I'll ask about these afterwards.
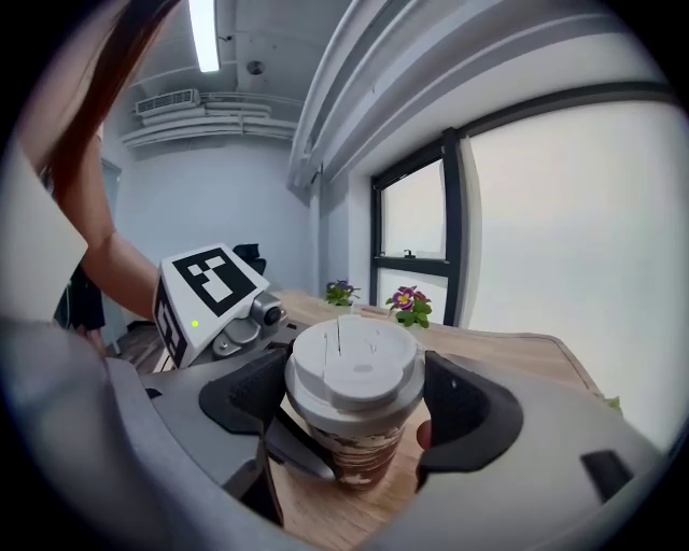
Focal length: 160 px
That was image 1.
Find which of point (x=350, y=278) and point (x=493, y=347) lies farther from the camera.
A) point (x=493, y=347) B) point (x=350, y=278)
B) point (x=350, y=278)
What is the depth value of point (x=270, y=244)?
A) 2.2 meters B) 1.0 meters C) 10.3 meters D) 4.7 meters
A) 2.2 meters
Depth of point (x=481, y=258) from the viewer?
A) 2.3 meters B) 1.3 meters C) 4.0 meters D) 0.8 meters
D) 0.8 meters
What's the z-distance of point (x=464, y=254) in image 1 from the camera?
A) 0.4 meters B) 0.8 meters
B) 0.8 meters
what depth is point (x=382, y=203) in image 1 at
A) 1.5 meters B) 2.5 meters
A) 1.5 meters
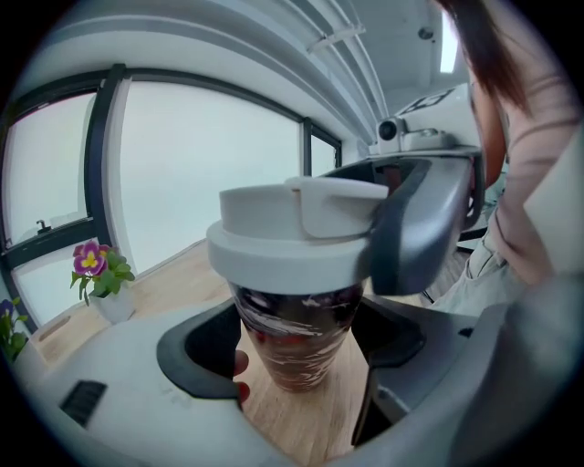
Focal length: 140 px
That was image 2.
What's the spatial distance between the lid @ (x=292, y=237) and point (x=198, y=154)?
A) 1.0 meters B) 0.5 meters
A) 1.0 meters
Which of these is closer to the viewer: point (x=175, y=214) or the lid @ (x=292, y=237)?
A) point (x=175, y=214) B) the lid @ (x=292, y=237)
B) the lid @ (x=292, y=237)
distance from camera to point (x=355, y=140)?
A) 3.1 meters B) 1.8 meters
B) 1.8 meters
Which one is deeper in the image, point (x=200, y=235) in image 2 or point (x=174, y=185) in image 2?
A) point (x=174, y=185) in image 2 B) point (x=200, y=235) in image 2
B) point (x=200, y=235) in image 2
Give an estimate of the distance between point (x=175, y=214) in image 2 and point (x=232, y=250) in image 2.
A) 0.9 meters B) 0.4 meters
A) 0.9 meters
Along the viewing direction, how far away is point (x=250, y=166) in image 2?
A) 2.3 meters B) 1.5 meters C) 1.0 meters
C) 1.0 meters
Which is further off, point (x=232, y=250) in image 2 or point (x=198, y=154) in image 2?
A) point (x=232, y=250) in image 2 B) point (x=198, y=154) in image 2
B) point (x=198, y=154) in image 2
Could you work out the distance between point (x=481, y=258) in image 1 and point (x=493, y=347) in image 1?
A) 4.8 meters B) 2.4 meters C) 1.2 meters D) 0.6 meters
D) 0.6 meters
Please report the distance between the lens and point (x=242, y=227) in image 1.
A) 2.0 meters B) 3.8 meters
A) 2.0 meters
